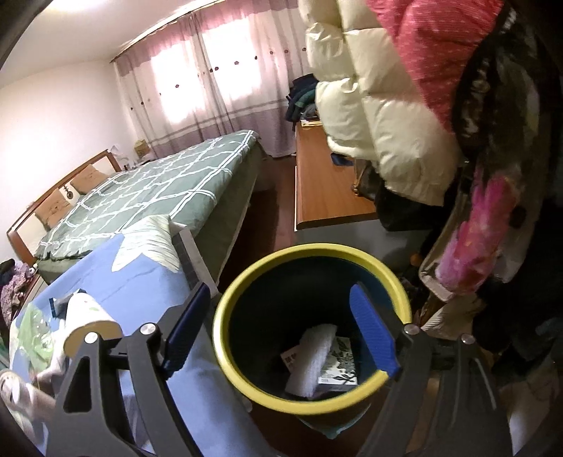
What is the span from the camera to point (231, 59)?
2.13 m

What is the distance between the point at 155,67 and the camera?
6.924ft

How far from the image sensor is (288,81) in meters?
2.32

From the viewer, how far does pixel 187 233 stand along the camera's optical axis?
1.536 ft

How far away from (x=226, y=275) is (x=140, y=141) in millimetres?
2937

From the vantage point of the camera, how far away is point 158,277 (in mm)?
262

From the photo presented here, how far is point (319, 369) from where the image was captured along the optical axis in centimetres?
31.2

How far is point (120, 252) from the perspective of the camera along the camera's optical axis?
31.7cm

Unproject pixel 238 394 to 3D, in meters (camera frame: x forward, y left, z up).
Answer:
(0.170, 0.041, -0.169)

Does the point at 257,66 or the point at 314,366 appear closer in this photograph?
the point at 314,366

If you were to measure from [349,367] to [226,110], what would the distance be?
3.05 meters

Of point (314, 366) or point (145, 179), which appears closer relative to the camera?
point (314, 366)

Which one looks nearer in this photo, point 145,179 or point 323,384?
point 323,384

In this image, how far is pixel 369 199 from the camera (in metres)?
0.61

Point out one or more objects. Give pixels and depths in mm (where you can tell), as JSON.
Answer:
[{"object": "paper cup", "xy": [88, 318]}, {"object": "bin", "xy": [312, 327], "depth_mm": 399}]

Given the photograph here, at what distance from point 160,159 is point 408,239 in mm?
2567

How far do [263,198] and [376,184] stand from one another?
1737mm

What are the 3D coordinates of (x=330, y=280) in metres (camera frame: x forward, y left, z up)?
(0.334, -0.083, -0.082)
